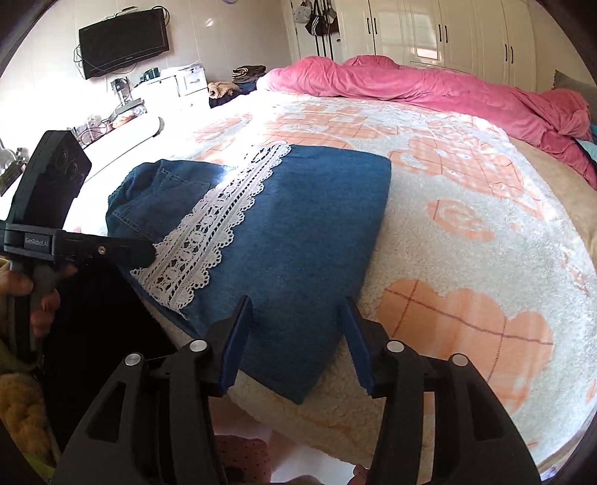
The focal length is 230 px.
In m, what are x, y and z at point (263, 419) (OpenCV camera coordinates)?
(-0.020, 0.102, 0.104)

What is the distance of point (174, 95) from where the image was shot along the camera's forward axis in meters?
1.226

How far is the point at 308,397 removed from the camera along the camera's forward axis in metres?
0.103

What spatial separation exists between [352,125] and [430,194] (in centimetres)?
27.2

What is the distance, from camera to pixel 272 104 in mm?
655

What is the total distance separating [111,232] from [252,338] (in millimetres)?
225

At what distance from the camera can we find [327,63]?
69.2 cm

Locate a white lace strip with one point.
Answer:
(209, 231)

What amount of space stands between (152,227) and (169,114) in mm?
1598

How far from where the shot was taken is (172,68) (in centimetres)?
110.2

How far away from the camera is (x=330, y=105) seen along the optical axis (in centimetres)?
58.0

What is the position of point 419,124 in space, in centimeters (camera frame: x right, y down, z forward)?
(27.5, -27.3, 40.7)

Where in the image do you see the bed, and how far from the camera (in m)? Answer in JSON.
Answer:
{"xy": [466, 231], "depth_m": 0.162}

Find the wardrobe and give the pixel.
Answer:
(447, 33)

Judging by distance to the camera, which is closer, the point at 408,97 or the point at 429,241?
the point at 429,241

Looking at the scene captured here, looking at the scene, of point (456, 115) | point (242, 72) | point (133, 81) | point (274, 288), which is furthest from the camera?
point (242, 72)

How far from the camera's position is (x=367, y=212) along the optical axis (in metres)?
0.171

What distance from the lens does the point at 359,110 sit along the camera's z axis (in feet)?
1.672

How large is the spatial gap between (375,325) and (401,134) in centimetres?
39.0

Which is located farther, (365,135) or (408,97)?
(408,97)
